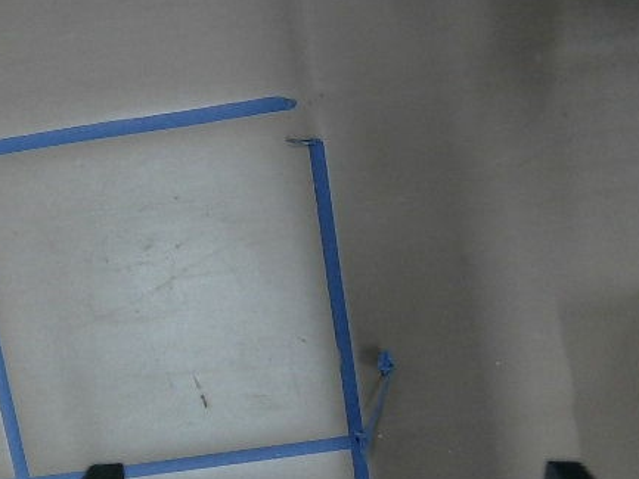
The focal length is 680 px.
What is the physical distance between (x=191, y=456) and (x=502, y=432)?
0.218m

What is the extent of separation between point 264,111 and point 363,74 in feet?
0.222

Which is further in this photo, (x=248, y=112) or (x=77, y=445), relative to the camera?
(x=77, y=445)

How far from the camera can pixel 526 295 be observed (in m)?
0.467

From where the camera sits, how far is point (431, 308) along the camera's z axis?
0.467 m

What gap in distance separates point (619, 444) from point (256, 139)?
0.328 metres

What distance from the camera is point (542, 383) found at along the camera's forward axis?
0.478 meters

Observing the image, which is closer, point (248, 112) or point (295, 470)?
point (248, 112)

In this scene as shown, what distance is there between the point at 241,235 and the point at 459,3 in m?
0.203

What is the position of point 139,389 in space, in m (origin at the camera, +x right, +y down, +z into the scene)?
(-0.125, 0.105, 0.472)

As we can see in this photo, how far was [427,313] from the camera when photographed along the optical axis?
1.534ft

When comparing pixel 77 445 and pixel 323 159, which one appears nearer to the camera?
pixel 323 159

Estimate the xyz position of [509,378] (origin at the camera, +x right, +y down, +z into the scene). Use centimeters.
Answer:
(13.0, 9.5, 47.7)

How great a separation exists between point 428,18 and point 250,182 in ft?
0.505

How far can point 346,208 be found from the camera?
17.86 inches

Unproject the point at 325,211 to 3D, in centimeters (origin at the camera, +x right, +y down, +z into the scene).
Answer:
(0.4, -1.9, 45.4)

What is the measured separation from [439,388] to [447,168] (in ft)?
0.496

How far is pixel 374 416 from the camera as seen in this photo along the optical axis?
479 millimetres

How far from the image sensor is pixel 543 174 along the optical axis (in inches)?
17.83

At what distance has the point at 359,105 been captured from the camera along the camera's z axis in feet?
1.450

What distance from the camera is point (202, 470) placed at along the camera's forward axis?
0.484m
